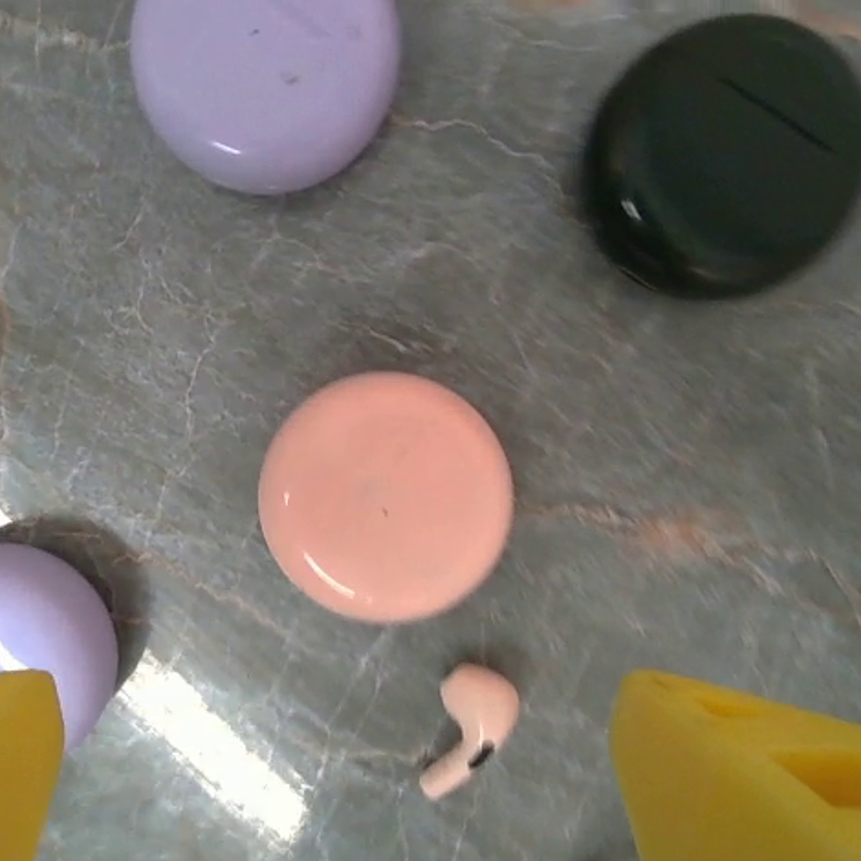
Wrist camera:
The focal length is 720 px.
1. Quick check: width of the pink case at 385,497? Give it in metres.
My estimate is 0.049 m.
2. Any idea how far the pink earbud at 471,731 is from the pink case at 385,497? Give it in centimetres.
That's roughly 5.5 cm.
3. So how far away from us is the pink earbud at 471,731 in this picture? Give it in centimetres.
It's roughly 14.8 cm from the lens.
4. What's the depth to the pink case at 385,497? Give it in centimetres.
13.4 cm, roughly.
